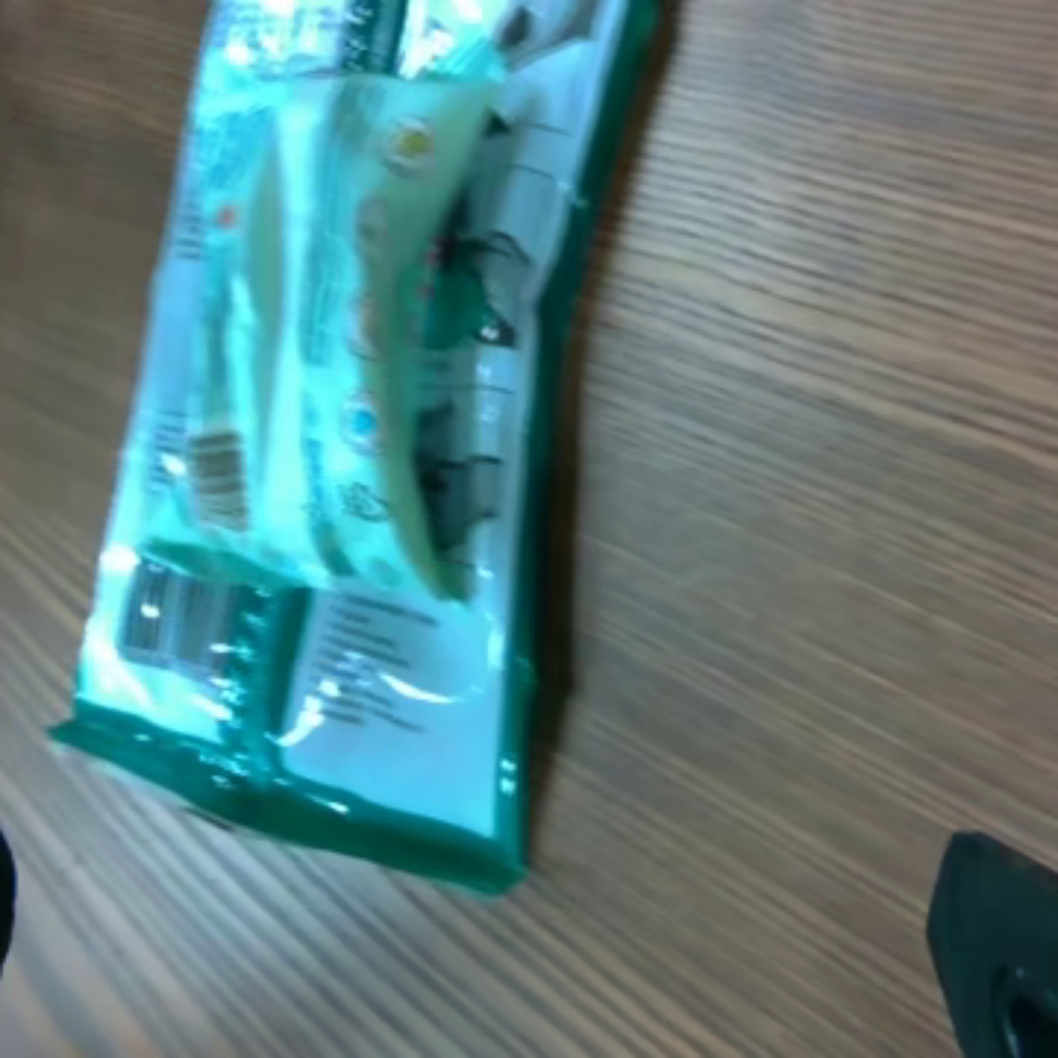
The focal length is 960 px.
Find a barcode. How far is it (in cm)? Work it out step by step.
Position in the image: (218, 465)
Endpoints: (211, 433), (222, 523)
Apparent size = √((222 - 211)² + (523 - 433)²) = 91 px
Physical size ≈ 2.1 cm
Depth = focal length × physical size / apparent size = 960 × 2.1 / 91 = 22.2 cm
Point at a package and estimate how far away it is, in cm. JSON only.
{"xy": [315, 706], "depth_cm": 22.9}
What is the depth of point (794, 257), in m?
0.19
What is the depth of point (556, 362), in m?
0.21
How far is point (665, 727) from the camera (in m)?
0.20
